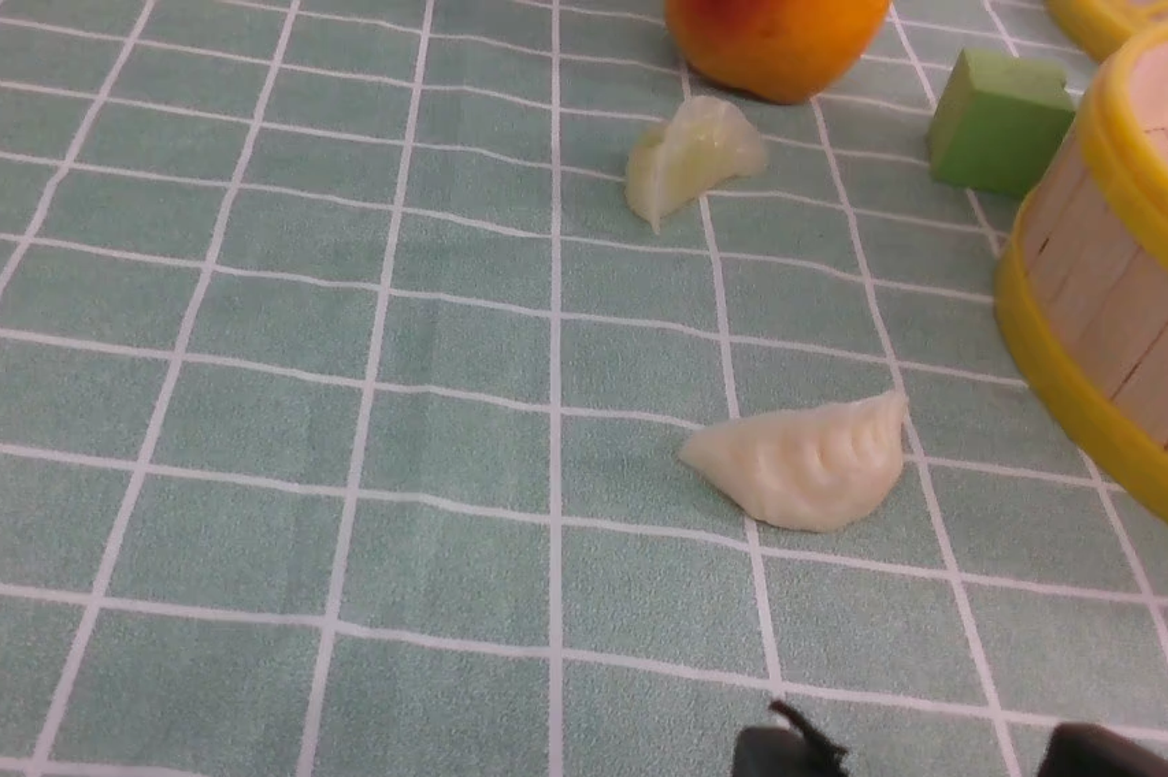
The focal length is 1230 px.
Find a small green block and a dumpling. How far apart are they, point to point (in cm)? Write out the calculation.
Small green block: pixel (1004, 114), depth ≈ 40.1 cm
Dumpling: pixel (803, 463), depth ≈ 29.2 cm
Offset in the image plane ≈ 15.1 cm
Depth offset = 40.1 - 29.2 = 10.9 cm
Total distance = sqrt(offset in the image plane^2 + depth offset^2) = sqrt(15.1^2 + 10.9^2) = 18.6 cm
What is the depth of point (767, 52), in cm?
42.0
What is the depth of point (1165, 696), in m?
0.270
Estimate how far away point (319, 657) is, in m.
0.245
